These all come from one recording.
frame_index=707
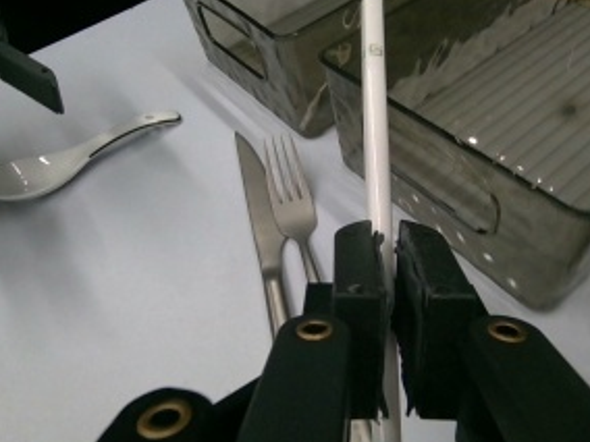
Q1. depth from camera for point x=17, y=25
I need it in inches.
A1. about 19.1 inches

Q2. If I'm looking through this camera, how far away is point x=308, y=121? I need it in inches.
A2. about 11.6 inches

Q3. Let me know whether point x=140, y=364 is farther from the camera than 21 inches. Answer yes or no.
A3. no

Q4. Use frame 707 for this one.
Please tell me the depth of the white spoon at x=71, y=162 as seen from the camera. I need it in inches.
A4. about 12.9 inches

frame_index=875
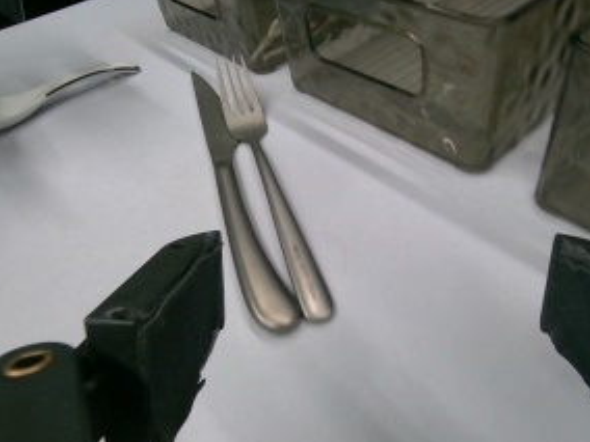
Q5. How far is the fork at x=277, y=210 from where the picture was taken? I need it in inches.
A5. about 8.6 inches

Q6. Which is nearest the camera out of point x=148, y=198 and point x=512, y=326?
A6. point x=512, y=326

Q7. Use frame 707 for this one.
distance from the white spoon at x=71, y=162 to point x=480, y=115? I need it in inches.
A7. about 11.0 inches

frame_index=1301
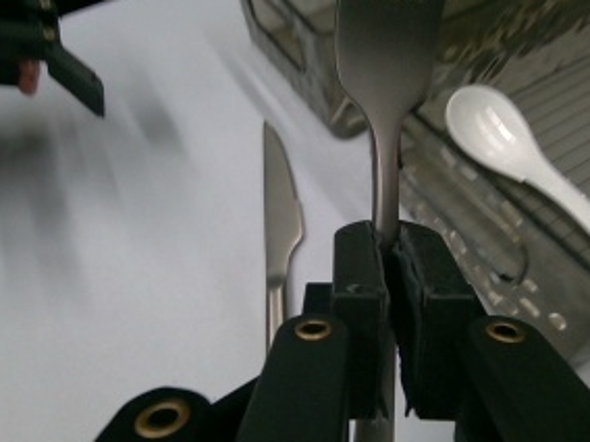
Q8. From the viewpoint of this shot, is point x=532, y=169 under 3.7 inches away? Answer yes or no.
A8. no

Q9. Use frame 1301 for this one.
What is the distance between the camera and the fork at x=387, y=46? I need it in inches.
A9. about 3.2 inches

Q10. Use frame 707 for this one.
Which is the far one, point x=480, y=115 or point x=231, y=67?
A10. point x=231, y=67

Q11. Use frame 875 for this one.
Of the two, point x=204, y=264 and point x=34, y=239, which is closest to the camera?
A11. point x=204, y=264

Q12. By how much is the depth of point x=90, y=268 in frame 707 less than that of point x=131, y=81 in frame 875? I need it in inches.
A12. 2.9 inches

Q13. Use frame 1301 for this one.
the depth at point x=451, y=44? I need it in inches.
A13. about 9.2 inches

